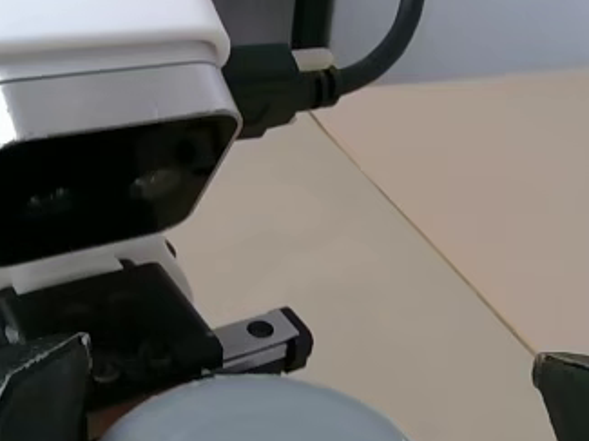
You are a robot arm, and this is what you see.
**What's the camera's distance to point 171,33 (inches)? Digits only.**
4.4

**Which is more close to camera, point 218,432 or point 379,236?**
point 218,432

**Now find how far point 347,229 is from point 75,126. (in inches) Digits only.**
15.2

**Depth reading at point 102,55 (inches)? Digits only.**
4.2

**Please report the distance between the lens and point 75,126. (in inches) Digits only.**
3.9

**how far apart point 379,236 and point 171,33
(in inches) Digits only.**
14.8

